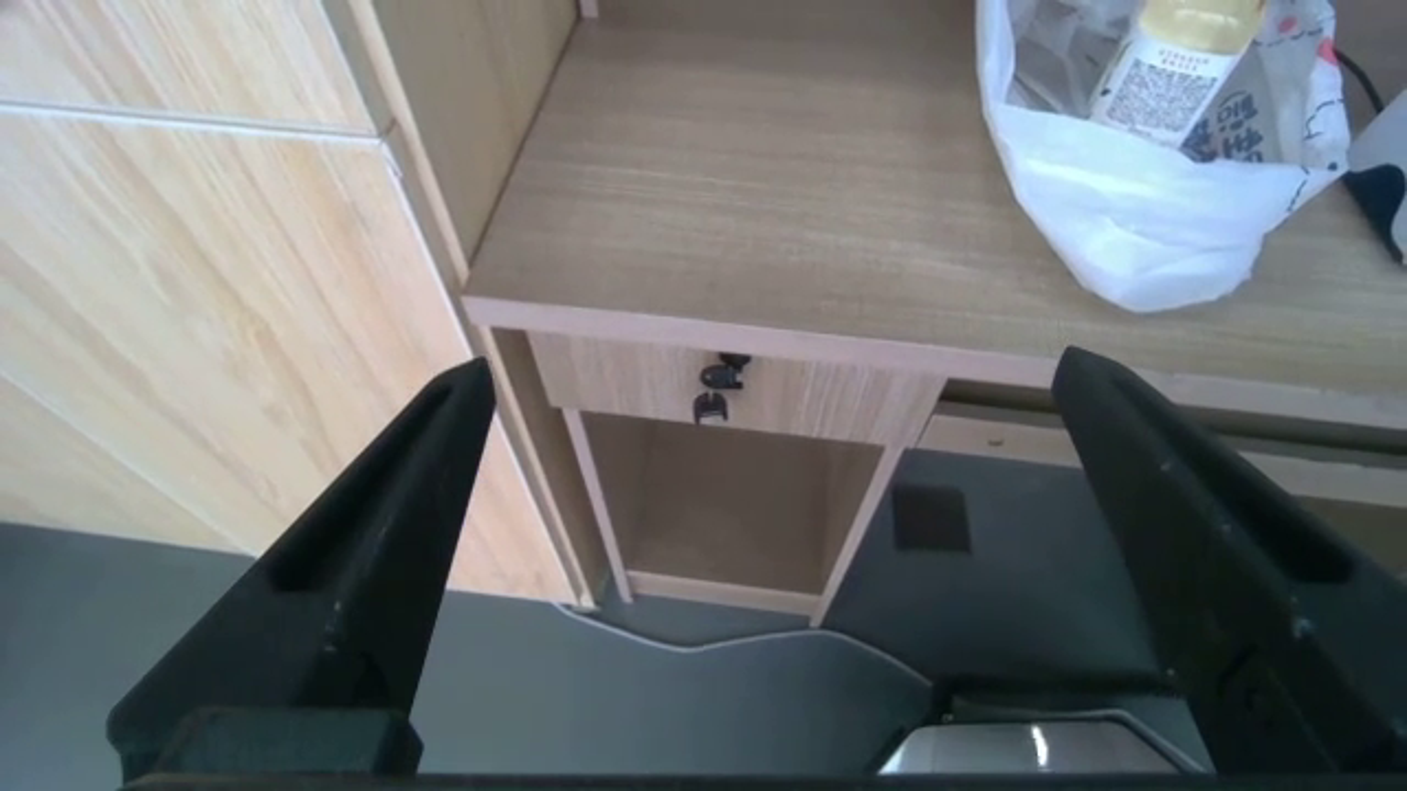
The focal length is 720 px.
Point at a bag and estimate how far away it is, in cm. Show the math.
Position in the image: (1155, 216)
Opposite edges: (999, 156), (1346, 156)
Span in the image = 1346 - 999 = 347 px
Physical span ≈ 19.9 cm
Distance from the camera = focal length * physical span / span in the image = 720 * 19.9 / 347 = 41.3 cm
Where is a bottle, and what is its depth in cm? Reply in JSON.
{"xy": [1190, 36], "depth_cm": 38.5}
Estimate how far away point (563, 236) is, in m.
0.459
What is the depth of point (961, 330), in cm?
42.7
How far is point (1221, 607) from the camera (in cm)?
8.7
